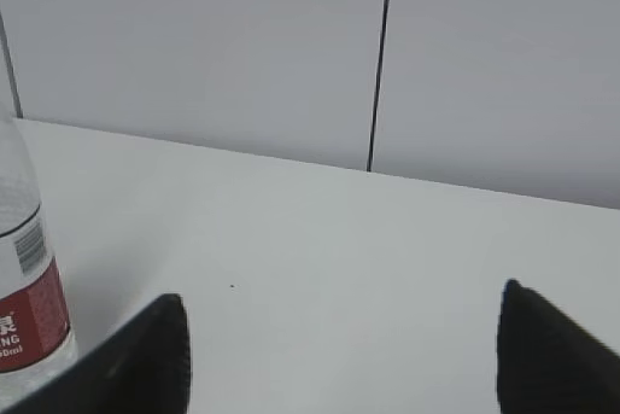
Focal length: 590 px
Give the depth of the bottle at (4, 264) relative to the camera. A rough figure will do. ~0.30 m
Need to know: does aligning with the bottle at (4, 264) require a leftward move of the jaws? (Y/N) Y
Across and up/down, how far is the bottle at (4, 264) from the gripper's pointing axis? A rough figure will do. left by 0.17 m; down by 0.08 m
